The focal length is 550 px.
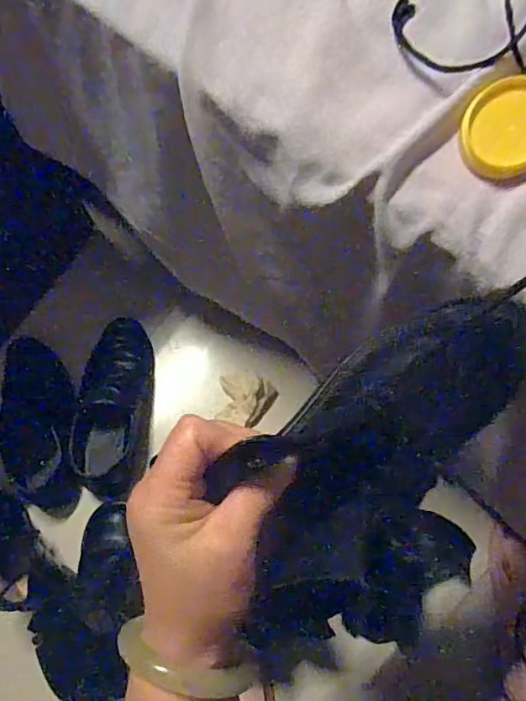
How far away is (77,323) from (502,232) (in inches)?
24.29

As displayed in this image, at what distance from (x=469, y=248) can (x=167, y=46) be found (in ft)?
0.883

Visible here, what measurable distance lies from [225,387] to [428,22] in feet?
1.782

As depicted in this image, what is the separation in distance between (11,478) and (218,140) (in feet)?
1.790

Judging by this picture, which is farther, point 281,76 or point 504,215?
point 281,76

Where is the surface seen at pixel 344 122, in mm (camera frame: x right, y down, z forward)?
(53, -150, 432)

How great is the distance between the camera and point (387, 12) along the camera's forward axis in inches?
16.84

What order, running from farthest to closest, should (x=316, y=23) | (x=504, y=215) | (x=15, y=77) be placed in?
(x=15, y=77) → (x=316, y=23) → (x=504, y=215)

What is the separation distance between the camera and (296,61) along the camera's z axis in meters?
0.444

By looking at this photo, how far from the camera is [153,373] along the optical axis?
34.34 inches

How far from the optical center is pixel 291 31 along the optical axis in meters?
0.445

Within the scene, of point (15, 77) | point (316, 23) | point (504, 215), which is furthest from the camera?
point (15, 77)

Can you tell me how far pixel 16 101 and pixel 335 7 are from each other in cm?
36.7

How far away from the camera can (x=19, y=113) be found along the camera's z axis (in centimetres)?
64.0

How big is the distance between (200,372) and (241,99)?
0.499m

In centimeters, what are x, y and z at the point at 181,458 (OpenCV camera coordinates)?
(-3.7, 4.9, 23.6)

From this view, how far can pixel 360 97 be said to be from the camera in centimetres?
43.0

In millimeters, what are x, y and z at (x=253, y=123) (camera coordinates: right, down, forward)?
(-11, -159, 452)

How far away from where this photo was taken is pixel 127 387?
2.818 ft

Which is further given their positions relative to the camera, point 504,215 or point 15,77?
point 15,77

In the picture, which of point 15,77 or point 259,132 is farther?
point 15,77

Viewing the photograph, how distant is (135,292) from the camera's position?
0.867m

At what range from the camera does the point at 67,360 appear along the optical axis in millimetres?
824
